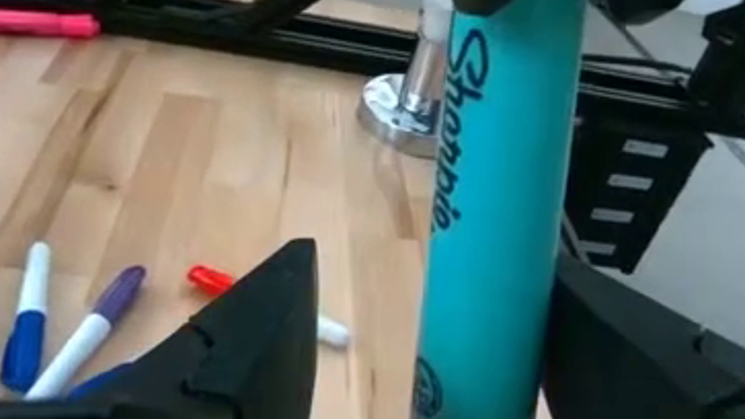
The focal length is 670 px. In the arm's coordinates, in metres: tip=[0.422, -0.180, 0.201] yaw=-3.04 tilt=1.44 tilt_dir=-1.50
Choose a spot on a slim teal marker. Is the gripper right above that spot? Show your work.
Slim teal marker: at (495, 132)
Spot straight below the gripper: (430, 272)
Error right in the image ~ -0.002 m
Error up in the image ~ -0.013 m, after correcting for the viewing angle (in raw pixels, the point is above the landing spot)
Image right, in the arm's axes = (cos(yaw), sin(yaw)) = (cos(-3.04), sin(-3.04)) = (-0.995, -0.101)
Image up, in the arm's axes = (-sin(yaw), cos(yaw)) = (0.101, -0.995)
Move = error right * image right + error up * image up = -0.002 * (-0.995, -0.101) + (-0.013) * (0.101, -0.995) = (0.001, 0.013) m
Target = tip + move = (0.422, -0.180) + (0.001, 0.013) = (0.423, -0.167) m
Length of the move = sqrt(0.001**2 + 0.013**2) = 0.013 m
Lined up (within 0.02 m)? 0.013 < 0.02, so yes
